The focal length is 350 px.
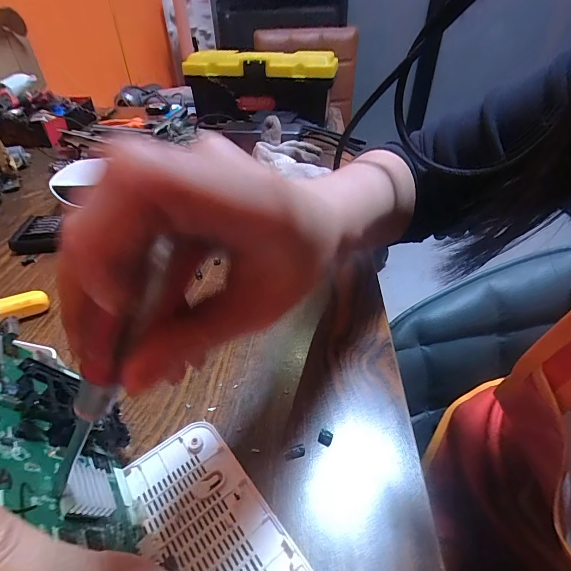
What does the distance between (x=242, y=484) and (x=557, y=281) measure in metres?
0.57

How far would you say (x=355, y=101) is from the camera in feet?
4.36

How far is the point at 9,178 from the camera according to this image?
514 millimetres

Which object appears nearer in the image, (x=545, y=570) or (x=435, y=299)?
(x=545, y=570)

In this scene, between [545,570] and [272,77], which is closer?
[545,570]

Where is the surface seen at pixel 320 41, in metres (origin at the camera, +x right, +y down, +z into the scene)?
(0.111, -0.775, 1.097)

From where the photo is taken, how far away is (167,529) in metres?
0.18

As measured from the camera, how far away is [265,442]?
0.22 metres

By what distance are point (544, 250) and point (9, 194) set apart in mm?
802

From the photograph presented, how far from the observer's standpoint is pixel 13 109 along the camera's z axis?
634 mm

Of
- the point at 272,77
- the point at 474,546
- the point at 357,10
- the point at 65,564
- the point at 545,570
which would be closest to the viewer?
the point at 65,564

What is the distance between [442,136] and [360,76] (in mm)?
1263

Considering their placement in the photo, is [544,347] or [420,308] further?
[420,308]

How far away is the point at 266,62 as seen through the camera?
0.61m

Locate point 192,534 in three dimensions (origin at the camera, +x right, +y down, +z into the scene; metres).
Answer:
(-0.048, 0.130, 0.181)

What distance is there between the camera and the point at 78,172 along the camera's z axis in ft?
1.46

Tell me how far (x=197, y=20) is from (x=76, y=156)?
0.96m

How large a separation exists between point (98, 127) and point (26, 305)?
19.91 inches

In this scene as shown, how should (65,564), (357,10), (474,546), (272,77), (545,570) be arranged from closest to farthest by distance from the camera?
(65,564), (545,570), (474,546), (272,77), (357,10)

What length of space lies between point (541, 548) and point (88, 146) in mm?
772

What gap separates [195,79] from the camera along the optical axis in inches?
26.51

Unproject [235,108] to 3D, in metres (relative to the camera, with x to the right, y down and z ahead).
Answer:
(-0.097, -0.345, 0.674)

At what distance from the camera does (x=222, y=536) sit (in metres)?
0.18
